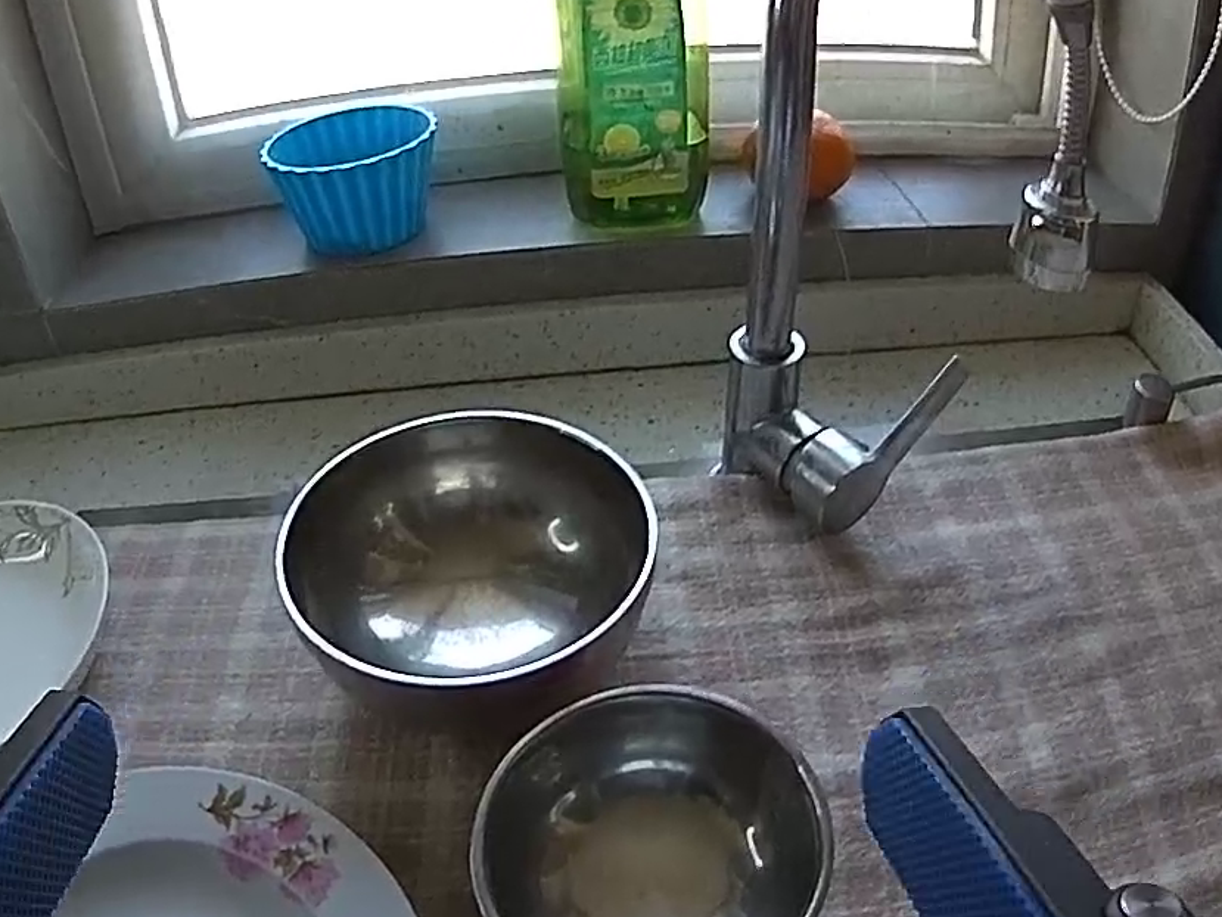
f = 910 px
> Drawing a vertical line through the tap, how many of the blue cup and the tap lie strictly to its left in the picture: one or none?
one
> Which way should I push the green soap bottle seen at (622, 19) to get it farther from the blue cup: right or left, from the camera's view?
right
